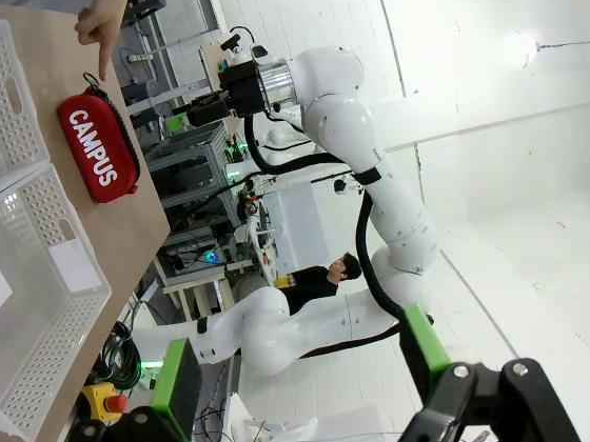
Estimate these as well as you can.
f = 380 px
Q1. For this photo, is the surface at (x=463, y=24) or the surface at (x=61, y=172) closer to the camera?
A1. The surface at (x=61, y=172)

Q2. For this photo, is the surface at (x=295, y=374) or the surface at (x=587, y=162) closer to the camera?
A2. The surface at (x=295, y=374)

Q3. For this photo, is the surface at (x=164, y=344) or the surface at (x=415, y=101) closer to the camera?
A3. The surface at (x=164, y=344)

